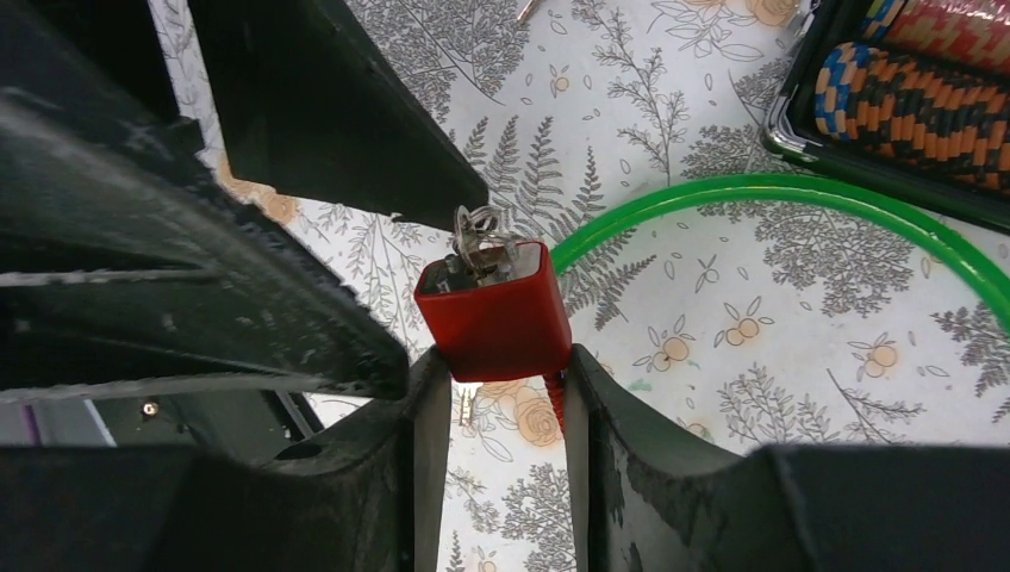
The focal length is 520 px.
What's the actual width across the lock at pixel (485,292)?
3.3 centimeters

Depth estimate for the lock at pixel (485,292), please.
12.0 centimeters

